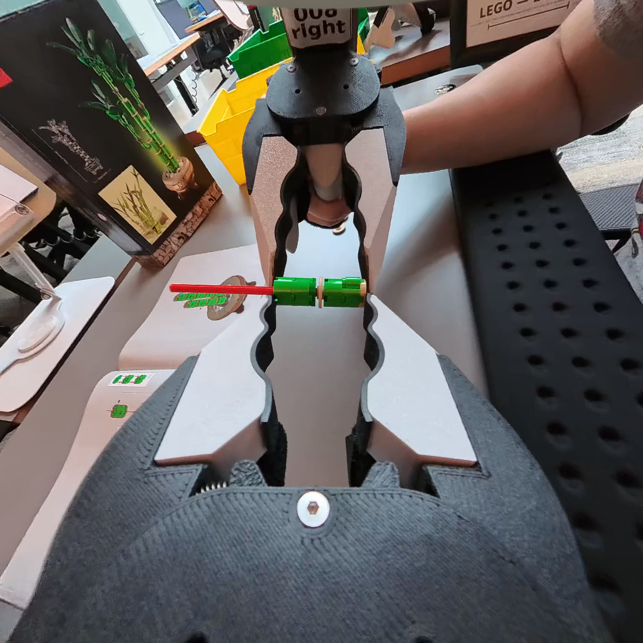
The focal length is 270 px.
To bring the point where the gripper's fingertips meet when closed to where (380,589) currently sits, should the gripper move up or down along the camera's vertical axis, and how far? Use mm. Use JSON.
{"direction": "down", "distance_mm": 55}

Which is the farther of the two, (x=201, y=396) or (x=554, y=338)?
(x=554, y=338)

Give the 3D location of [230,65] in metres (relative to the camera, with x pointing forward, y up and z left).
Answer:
(3.539, 3.355, 1.193)

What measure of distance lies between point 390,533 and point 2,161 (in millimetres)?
549

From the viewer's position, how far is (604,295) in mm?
188

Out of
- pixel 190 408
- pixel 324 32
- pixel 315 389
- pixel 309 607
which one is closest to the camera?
pixel 309 607

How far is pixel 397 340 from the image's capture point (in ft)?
0.325

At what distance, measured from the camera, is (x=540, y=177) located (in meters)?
0.269

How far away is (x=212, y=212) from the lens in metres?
0.483

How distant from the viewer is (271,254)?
0.152 meters

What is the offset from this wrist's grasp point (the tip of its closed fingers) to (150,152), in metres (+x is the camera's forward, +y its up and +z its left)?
(0.235, 0.228, 0.246)

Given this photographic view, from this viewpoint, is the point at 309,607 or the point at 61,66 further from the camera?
the point at 61,66

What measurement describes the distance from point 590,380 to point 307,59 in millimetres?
268

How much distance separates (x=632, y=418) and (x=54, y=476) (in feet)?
1.514

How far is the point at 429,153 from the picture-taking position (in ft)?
0.898

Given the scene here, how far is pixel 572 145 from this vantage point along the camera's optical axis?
50.27 inches

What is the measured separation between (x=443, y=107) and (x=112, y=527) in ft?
1.170

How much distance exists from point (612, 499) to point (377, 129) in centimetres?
23.3

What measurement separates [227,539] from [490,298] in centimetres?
23.1

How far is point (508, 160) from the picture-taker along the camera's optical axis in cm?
29.7

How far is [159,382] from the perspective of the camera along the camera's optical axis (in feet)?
0.913

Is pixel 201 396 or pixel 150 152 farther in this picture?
pixel 150 152

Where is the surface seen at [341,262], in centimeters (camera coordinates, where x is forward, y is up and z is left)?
(31.5, 6.9, -2.4)

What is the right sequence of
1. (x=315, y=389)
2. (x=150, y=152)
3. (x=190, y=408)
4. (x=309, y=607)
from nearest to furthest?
1. (x=309, y=607)
2. (x=190, y=408)
3. (x=315, y=389)
4. (x=150, y=152)

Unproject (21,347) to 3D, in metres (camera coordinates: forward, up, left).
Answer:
(0.398, -0.038, 0.442)

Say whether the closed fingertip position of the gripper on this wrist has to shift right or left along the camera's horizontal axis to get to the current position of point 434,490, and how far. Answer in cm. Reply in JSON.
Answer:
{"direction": "right", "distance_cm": 2.4}

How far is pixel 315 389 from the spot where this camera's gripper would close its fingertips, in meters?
0.112
